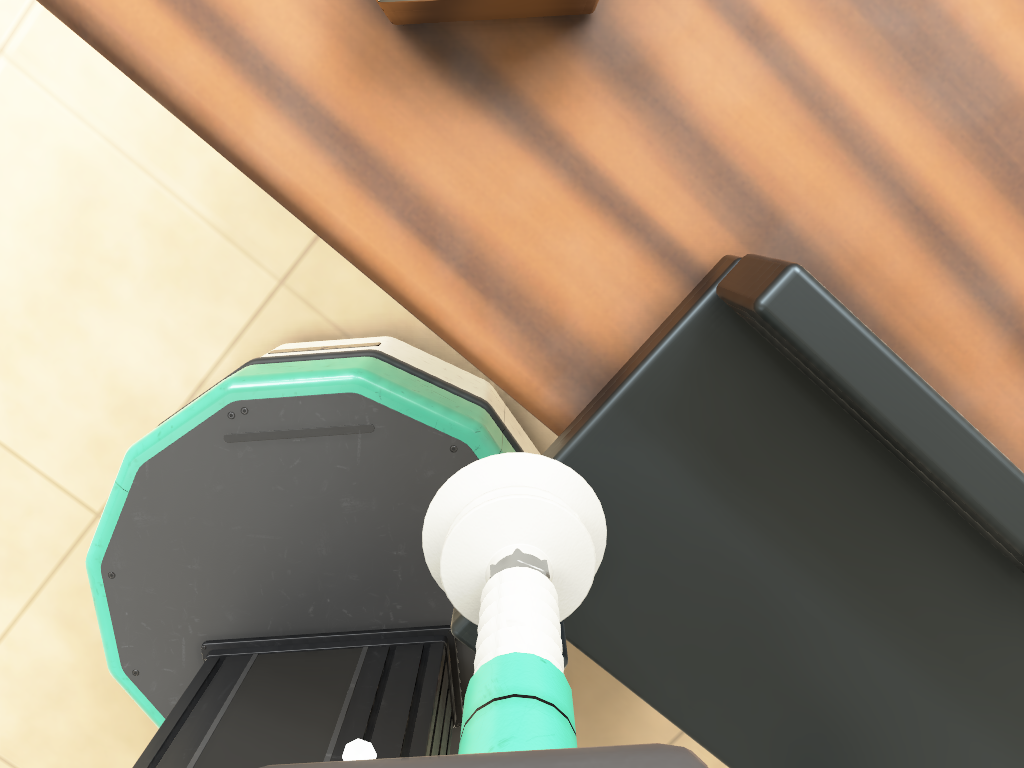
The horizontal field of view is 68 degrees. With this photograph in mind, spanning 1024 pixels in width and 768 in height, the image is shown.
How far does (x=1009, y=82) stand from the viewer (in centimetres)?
25.0

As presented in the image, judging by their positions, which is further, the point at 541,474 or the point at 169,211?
the point at 169,211

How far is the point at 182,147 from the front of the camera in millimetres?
1006

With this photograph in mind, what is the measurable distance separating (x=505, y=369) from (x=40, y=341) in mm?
1029

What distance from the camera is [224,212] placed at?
1.024m

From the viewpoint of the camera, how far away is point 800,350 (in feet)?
0.676

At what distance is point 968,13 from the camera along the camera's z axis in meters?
0.245

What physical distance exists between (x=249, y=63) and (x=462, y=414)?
60.9 centimetres

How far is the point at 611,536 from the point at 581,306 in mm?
81

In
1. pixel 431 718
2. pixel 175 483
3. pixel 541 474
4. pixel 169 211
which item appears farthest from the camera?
pixel 169 211

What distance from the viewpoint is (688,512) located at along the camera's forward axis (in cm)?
26.3

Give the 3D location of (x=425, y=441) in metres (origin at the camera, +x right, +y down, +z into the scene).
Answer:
(-0.094, 0.063, 0.834)

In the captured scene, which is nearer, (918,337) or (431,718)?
(918,337)

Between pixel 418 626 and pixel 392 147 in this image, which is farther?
pixel 418 626

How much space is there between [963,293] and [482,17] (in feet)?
0.616

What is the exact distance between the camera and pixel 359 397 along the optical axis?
2.702ft

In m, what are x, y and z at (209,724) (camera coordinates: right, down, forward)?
(-0.299, 0.337, 0.757)

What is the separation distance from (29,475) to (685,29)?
1175 millimetres

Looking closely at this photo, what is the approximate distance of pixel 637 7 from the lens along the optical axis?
0.806ft

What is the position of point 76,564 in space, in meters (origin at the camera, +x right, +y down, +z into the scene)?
(-0.650, 0.269, 1.143)

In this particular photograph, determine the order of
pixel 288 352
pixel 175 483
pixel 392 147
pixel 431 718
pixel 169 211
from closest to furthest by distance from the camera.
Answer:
pixel 392 147
pixel 431 718
pixel 175 483
pixel 288 352
pixel 169 211

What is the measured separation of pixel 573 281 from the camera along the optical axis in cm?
26.6
